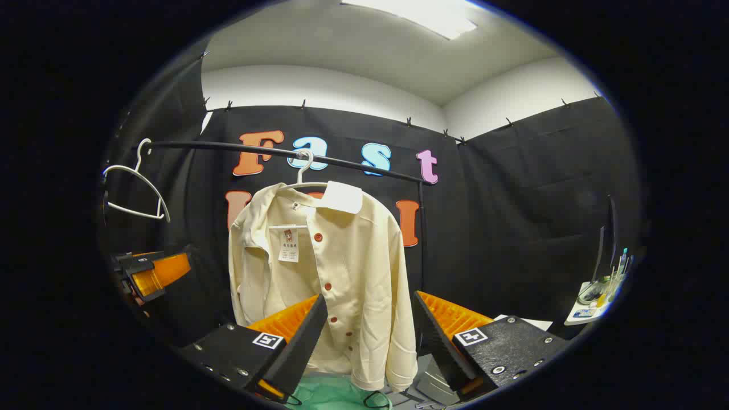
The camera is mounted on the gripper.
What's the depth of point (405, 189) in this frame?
Point (405, 189) appears at a camera distance of 1174 millimetres.
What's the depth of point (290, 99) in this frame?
Point (290, 99) appears at a camera distance of 1476 millimetres.
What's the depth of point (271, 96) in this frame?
Point (271, 96) appears at a camera distance of 1371 millimetres.
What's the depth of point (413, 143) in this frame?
Point (413, 143) appears at a camera distance of 1265 millimetres.
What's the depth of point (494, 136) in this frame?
Point (494, 136) appears at a camera distance of 1137 millimetres.
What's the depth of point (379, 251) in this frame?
Point (379, 251) appears at a camera distance of 290 millimetres.
